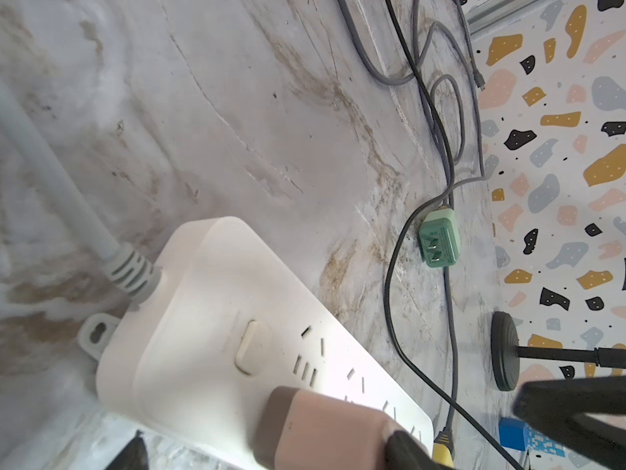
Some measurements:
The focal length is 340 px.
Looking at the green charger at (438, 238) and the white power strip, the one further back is the green charger.
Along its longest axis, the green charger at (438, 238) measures 5.0 cm.
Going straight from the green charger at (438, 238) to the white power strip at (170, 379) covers 28.6 cm.
